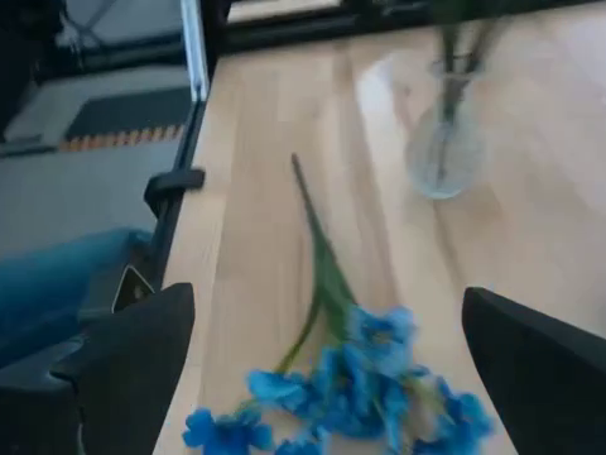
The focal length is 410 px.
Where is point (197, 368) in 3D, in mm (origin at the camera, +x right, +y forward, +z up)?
(-73, 278, -97)

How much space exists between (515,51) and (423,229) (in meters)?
0.303

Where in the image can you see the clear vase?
[445, 149]

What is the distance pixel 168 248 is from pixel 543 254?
0.981 ft

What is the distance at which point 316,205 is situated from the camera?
364 millimetres

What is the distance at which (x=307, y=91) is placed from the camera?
49.0 centimetres

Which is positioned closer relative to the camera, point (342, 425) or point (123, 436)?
point (123, 436)

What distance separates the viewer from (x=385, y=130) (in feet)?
1.378

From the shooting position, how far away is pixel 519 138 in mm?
385

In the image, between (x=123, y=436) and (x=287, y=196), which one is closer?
(x=123, y=436)

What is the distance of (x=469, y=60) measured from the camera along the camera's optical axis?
0.270 m

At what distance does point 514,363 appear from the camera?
3.37 inches

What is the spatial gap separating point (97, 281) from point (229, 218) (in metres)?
0.129

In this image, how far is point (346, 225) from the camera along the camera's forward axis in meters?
0.344

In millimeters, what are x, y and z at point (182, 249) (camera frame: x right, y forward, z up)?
(-105, 352, -19)

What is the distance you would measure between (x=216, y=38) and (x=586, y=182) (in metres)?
0.481

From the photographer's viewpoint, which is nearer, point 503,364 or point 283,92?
point 503,364

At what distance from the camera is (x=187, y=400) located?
10.43 inches
